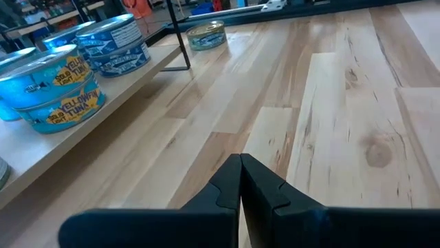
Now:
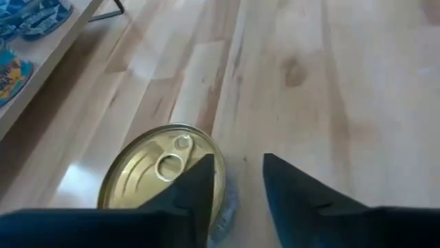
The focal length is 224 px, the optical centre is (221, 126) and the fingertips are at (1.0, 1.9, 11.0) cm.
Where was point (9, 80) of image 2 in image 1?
[86, 106]
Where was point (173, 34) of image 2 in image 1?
[237, 94]
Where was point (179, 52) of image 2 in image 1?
[243, 111]
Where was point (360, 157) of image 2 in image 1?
out of view
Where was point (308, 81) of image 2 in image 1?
[393, 164]
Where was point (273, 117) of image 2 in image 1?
[356, 196]
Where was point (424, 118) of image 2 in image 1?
out of view
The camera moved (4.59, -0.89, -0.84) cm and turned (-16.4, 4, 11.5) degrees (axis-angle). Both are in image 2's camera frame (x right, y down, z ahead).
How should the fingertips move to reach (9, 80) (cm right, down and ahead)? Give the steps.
Match in image 1: (86, 106)
Lens distortion: small
Without the rotation = (86, 106) rotated by (16.4, -4, -11.5) degrees = (48, 69)
Disparity in x = 48 − 9 = 39 px
Pixels from centre = 48 − 221 = -173 px
Depth = (focal length × move right − pixels from centre × move ahead) / disparity = (224 × 4.59 − (-173) × (-0.84)) / 39 = (1028.16 − 145.32) / 39 = 882.84 / 39 = 22.6 cm
Right of the camera ≈ -21.6 cm
Down from the camera ≈ -4.6 cm
Offset = (right, down, depth) − fingertips = (-21.6, -4.6, 22.6) − (1.0, 1.9, 11.0) = (-22.6, -6.5, 11.6) cm
Is that point where the fingertips would close? no
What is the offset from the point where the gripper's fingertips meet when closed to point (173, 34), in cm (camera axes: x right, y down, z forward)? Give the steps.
Match in image 1: (237, 94)
Lens distortion: small
Without the rotation = (237, 94) rotated by (16.4, -4, -11.5) degrees = (208, 23)
Disparity in x = 208 − 173 = 35 px
Pixels from centre = 208 − 221 = -13 px
Depth = (focal length × move right − pixels from centre × move ahead) / disparity = (224 × 4.59 − (-13) × (-0.84)) / 35 = (1028.16 − 10.92) / 35 = 1017.24 / 35 = 29.1 cm
Right of the camera = (x − centre x) × depth / focal length = (173 − 221) × 29.1 / 224 = -6.2 cm
Down from the camera = (y − centre y) × depth / focal length = (34 − 126) × 29.1 / 224 = -12.0 cm
Offset = (right, down, depth) − fingertips = (-6.2, -12.0, 29.1) − (1.0, 1.9, 11.0) = (-7.2, -13.9, 18.1) cm
Is that point where the fingertips would close? no
